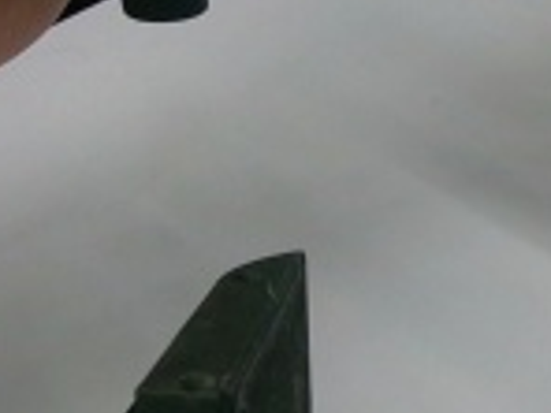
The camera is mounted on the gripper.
farther item, the spot at x=389, y=347 vs the spot at x=389, y=68: the spot at x=389, y=68
farther item, the spot at x=485, y=411 vs the spot at x=83, y=20: the spot at x=83, y=20
farther item, the spot at x=389, y=173 vs the spot at x=277, y=135: the spot at x=277, y=135
the spot at x=57, y=195 range from camera: 35.1 cm
dist the spot at x=485, y=411 to the spot at x=83, y=20: 37.4 cm
dist the spot at x=389, y=347 to the spot at x=389, y=173: 8.3 cm
estimated 3D distance, the spot at x=277, y=135 to the spot at x=389, y=68: 5.7 cm
